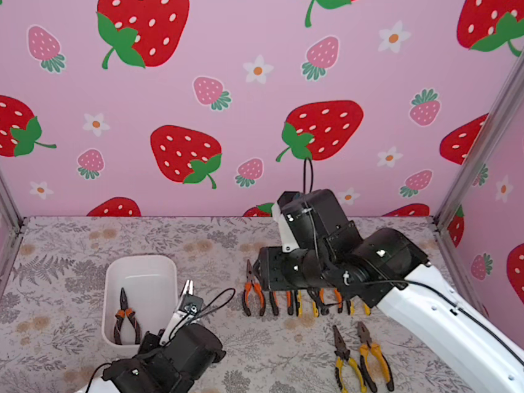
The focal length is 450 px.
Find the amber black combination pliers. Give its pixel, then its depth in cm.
(367, 347), 97.3 cm
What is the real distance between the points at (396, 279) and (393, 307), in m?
0.032
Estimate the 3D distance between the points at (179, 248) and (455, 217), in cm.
75.5
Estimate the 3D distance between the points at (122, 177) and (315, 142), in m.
0.495
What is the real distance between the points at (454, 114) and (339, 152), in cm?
26.4
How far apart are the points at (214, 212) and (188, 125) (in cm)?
25.8
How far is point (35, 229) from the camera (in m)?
1.215
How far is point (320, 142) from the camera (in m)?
1.091
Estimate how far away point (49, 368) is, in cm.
95.8
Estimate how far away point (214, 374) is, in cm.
94.9
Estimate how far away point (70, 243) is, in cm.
118.8
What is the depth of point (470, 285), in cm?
115.4
